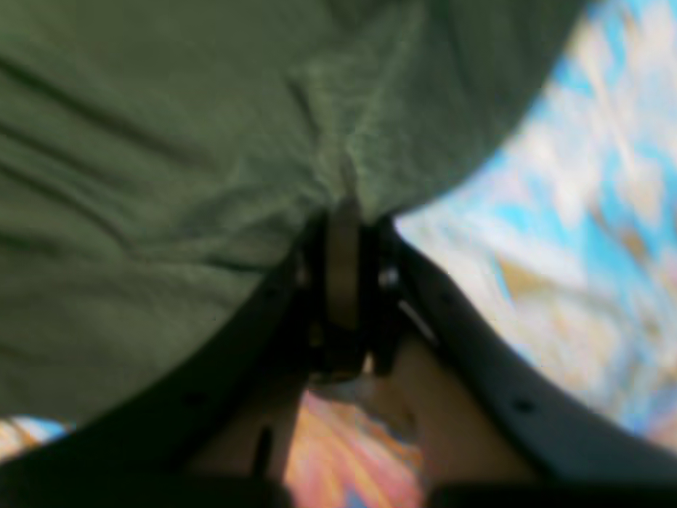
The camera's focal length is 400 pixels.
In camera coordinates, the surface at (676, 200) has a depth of 11 centimetres.
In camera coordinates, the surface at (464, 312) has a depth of 8 centimetres.
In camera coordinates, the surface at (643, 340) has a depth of 12 centimetres.
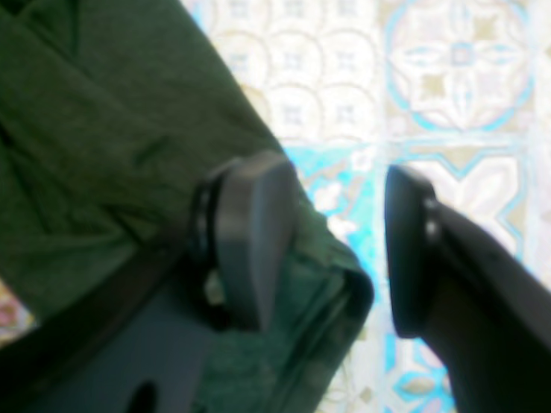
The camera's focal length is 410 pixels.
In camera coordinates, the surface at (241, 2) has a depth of 22 centimetres.
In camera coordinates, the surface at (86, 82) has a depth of 21 centimetres.
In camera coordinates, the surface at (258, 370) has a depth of 22 centimetres.
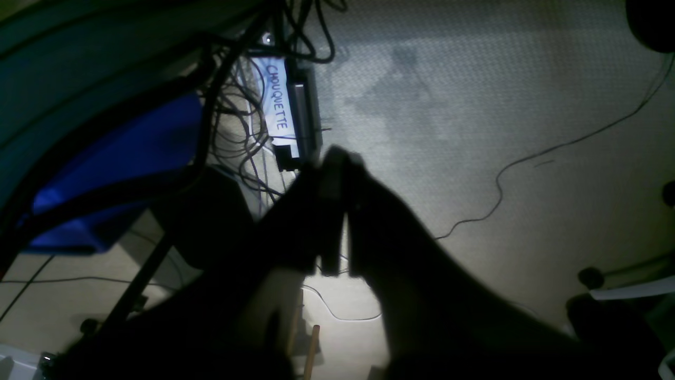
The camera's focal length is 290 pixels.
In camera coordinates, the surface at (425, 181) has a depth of 80 centimetres.
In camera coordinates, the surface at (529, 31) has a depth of 57 centimetres.
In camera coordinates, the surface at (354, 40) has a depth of 59 centimetres.
